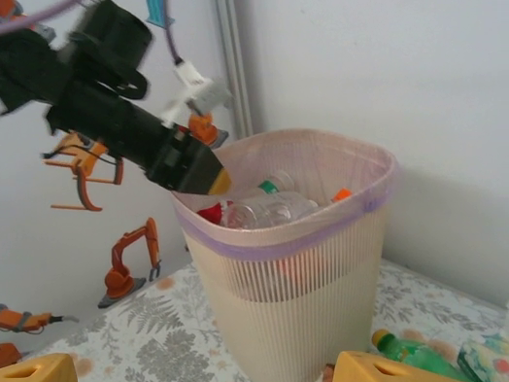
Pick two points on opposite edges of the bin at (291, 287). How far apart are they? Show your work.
True span ≈ 24.6 cm
Edges: (187, 246), (377, 276)
Apparent span = √((377 - 187)² + (276 - 246)²) = 192 px
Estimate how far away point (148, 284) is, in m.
0.920
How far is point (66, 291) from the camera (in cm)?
80.5
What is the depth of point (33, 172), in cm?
69.0
